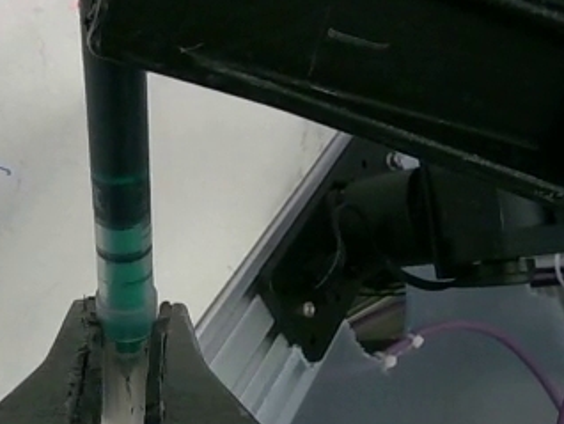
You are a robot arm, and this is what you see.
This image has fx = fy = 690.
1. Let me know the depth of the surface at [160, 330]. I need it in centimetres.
12.4 centimetres
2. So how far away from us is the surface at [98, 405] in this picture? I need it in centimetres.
10.8 centimetres
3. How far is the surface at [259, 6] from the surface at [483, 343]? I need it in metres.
0.598 metres
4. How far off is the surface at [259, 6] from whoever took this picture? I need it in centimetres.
9.2 centimetres
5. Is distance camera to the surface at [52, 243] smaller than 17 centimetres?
no
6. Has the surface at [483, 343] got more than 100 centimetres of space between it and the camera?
no
